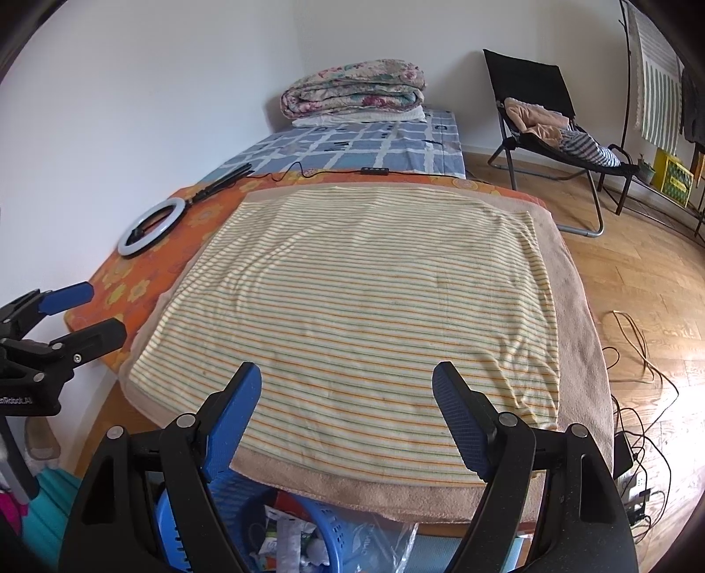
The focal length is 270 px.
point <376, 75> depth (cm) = 92.8
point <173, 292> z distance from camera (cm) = 39.3
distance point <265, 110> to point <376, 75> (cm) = 63.1
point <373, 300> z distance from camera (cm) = 32.5
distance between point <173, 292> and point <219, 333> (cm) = 15.9
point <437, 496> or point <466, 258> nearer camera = point <437, 496>
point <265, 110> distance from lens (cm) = 118.8
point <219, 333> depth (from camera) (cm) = 31.8
